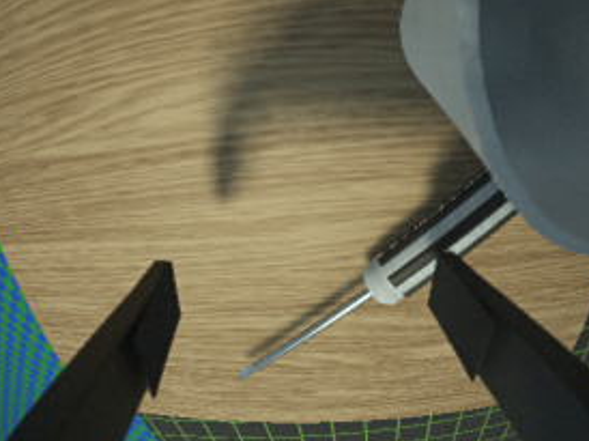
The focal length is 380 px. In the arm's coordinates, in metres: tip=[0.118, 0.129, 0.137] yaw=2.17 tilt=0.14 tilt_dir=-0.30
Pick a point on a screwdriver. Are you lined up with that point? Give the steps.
Screwdriver: at (418, 254)
Spot straight below the gripper: (309, 217)
Gap right in the picture ≈ 0.041 m
Gap up in the picture ≈ -0.005 m
Picture right, in the arm's axes = (cos(yaw), sin(yaw)) = (cos(2.17), sin(2.17)) = (-0.564, 0.826)
Picture up, in the arm's axes = (-sin(yaw), cos(yaw)) = (-0.826, -0.564)
Move = gap right · picture right + gap up · picture up = 0.041 · (-0.564, 0.826) + (-0.005) · (-0.826, -0.564) = (-0.019, 0.037) m
Goal = tip + move = (0.118, 0.129) + (-0.019, 0.037) = (0.099, 0.166) m
Length of the move = √((-0.019)² + 0.037²) = 0.042 m
Lined up (within 0.02 m)? 0.042 ≥ 0.02, so no
